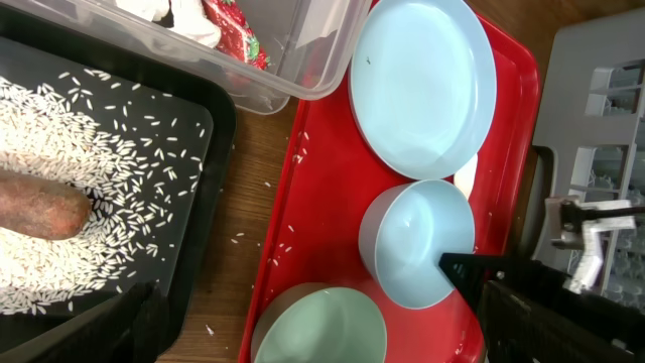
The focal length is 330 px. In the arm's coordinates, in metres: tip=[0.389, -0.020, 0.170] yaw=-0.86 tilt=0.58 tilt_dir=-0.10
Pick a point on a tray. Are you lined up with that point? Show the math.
Tray: at (36, 56)
Going straight down, the gripper lands at: (222, 210)
Offset right in the image ≈ -0.111 m
Offset up in the image ≈ 0.103 m
Image right, in the arm's axes = (cos(yaw), sin(yaw)) = (cos(-0.86), sin(-0.86)) = (0.652, -0.758)
Image up, in the arm's axes = (-sin(yaw), cos(yaw)) = (0.758, 0.652)
Move = offset right × image right + offset up × image up = -0.111 × (0.652, -0.758) + 0.103 × (0.758, 0.652) = (0.006, 0.151) m
Target = tip + move = (0.389, -0.020) + (0.006, 0.151) = (0.395, 0.131) m
Length of the move = √(0.006² + 0.151²) = 0.151 m
Lined up (within 0.02 m)? 0.151 ≥ 0.02, so no
